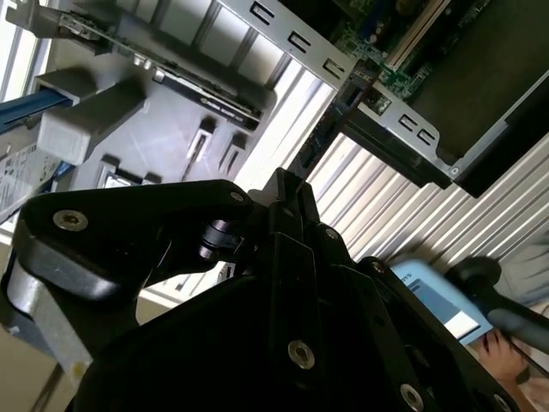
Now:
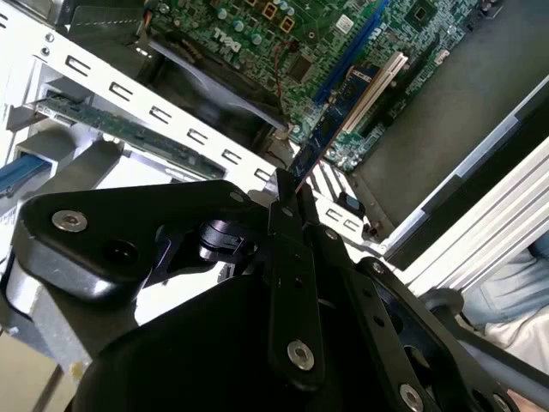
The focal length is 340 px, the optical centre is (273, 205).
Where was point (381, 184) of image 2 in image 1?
[434, 122]
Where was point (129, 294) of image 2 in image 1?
on the gripper
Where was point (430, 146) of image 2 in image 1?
[494, 72]
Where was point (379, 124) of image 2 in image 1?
[426, 63]
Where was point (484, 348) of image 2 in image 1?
[529, 317]
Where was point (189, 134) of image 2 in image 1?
[252, 9]
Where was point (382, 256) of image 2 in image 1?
[452, 181]
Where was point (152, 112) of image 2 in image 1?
out of view
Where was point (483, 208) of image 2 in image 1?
[530, 164]
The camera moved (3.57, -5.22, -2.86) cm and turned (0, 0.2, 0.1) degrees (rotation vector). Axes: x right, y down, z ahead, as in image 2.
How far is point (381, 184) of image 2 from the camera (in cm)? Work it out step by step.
In image 1: (434, 122)
Lens distortion: small
With the camera's turn undone = (434, 122) rotated by (0, -0.2, -0.1) degrees = (432, 122)
Disparity in y = 122 - 184 = -62 px
Pixels from centre = 122 - 205 = -83 px
Depth = (focal length * move down - pixels from centre * move ahead) / disparity = (340 * (-5.22) - (-83) * (-2.86)) / (-62) = (-1774.8 - 237.38) / (-62) = -2012.18 / (-62) = 32.5 cm
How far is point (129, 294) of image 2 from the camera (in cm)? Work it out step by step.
In image 1: it moves with the camera, so can't triangulate
Estimated depth: about 6.9 cm
